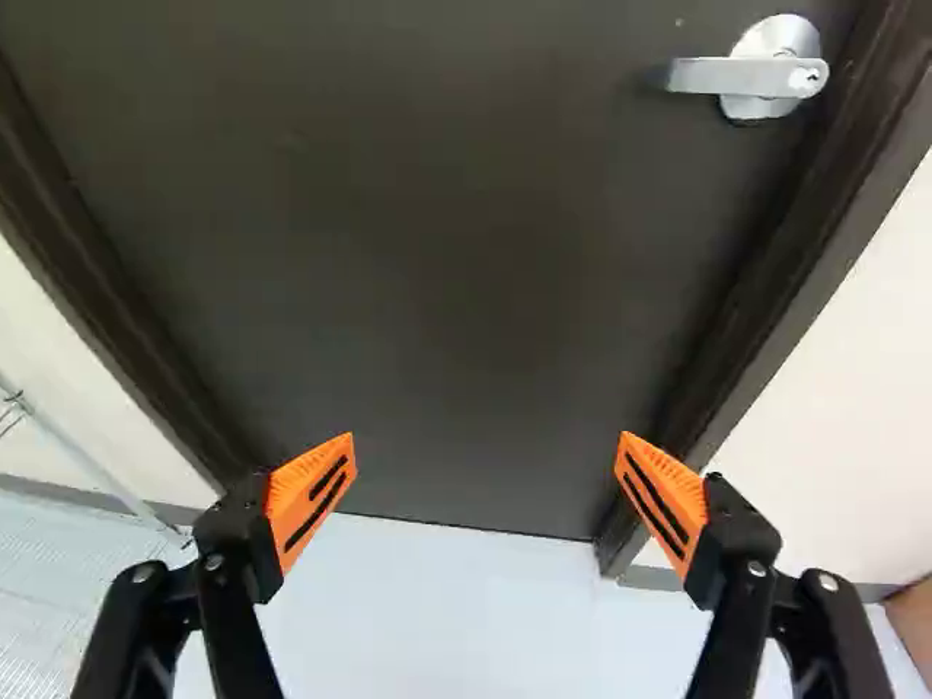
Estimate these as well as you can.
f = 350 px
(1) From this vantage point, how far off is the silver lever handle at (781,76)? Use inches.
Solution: 10.8 inches, roughly.
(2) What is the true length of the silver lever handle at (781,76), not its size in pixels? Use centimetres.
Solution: around 12.9 centimetres
